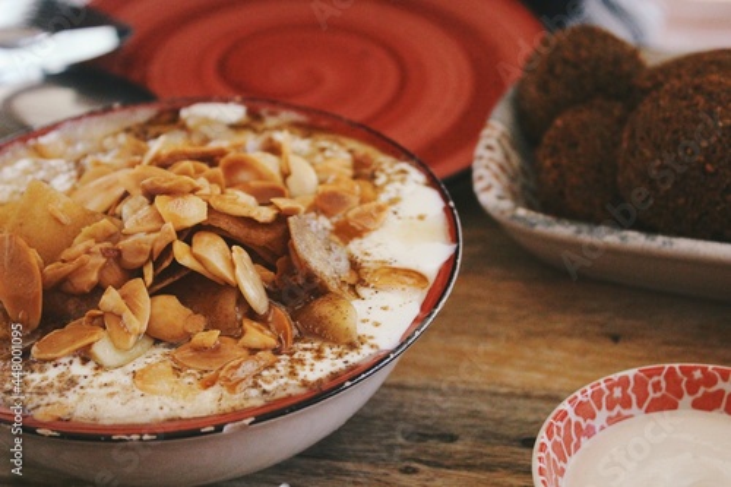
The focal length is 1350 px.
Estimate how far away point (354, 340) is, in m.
0.38
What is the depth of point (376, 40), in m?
0.58
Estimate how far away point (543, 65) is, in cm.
50.9
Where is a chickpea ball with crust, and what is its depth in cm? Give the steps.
Pixel: (573, 75)
Opposite edges: (518, 106), (632, 46)
Size in the image = √((632 - 518)² + (106 - 46)²) = 129 px
Real size ≈ 4.8 cm
Depth = focal length · real size / size in the image = 1350 · 4.8 / 129 = 50.2 cm
